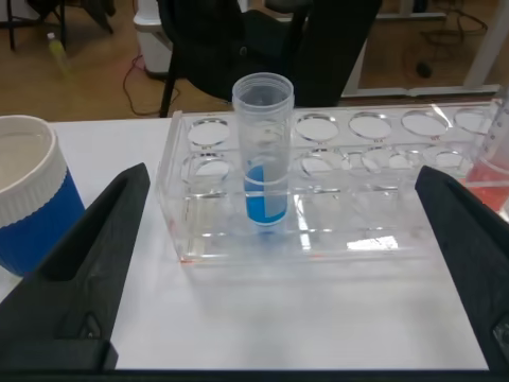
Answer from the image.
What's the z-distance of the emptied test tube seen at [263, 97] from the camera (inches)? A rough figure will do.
7
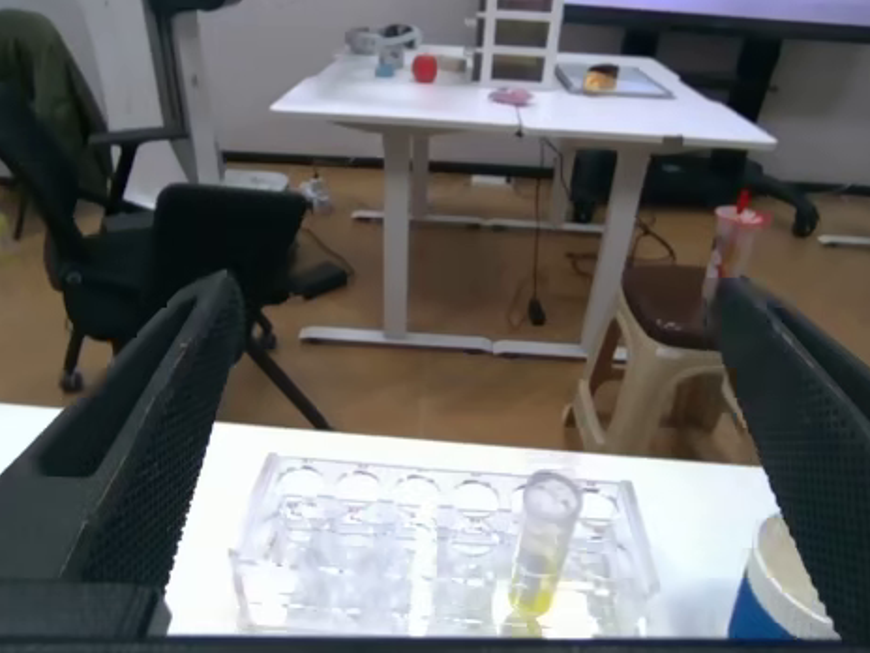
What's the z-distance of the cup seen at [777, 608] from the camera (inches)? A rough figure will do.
12
